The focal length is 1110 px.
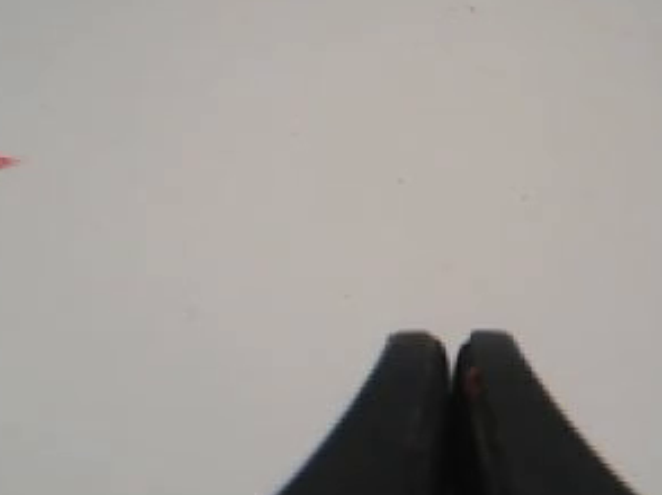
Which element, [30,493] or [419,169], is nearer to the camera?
[30,493]

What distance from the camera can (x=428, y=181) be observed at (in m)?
0.47

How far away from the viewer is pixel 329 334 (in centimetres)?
39.5

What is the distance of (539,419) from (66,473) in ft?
0.92

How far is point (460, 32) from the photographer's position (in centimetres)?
57.6

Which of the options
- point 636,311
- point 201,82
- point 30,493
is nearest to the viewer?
point 30,493

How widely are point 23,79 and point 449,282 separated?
0.835 ft

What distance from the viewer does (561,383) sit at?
0.37 m

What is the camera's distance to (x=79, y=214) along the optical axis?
1.506 ft

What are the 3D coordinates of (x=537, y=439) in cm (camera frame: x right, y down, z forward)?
(1.7, 1.6, 9.2)

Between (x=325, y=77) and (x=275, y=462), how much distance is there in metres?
0.24

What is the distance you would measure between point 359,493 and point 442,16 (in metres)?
0.53

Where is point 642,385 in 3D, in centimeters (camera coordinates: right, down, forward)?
(10.4, 4.6, 36.8)

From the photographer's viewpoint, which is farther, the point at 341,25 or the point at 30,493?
the point at 341,25

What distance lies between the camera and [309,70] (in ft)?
1.80

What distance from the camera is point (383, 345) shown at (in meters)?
0.39

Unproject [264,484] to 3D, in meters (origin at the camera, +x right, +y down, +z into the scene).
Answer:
(-0.019, 0.071, 0.344)

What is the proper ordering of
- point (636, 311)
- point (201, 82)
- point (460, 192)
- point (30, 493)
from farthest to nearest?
1. point (201, 82)
2. point (460, 192)
3. point (636, 311)
4. point (30, 493)

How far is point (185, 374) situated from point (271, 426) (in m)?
0.04

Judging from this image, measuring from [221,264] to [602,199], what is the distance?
0.16 m

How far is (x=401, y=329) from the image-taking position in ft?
1.30

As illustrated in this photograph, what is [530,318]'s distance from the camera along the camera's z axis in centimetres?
39.6

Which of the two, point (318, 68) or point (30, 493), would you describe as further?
point (318, 68)
